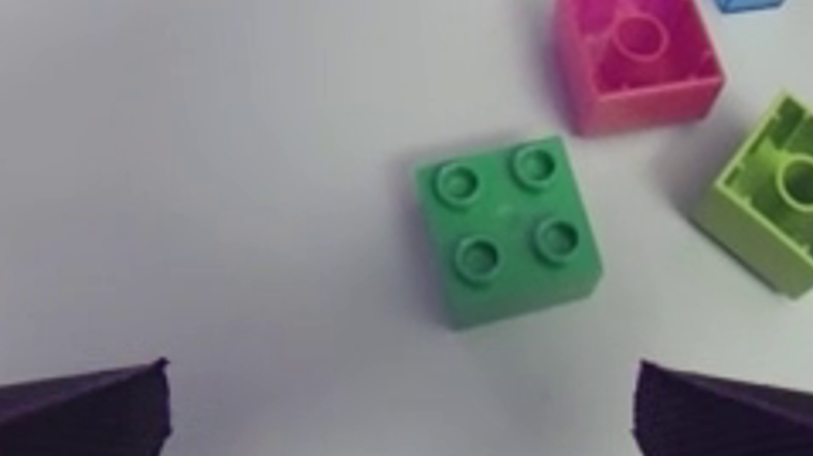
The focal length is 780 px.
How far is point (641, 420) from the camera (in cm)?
10.5
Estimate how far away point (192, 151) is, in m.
0.188
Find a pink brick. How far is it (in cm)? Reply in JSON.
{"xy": [634, 49], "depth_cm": 17.5}
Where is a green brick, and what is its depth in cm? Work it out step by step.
Pixel: (498, 195)
Endpoints: (434, 249), (583, 213)
Apparent span = √((583 − 434)² + (249 − 213)²) = 153 px
Real span ≈ 3.1 cm
Distance from the camera = focal length × real span / apparent span = 780 × 3.1 / 153 = 15.8 cm
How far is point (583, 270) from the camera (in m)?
0.151
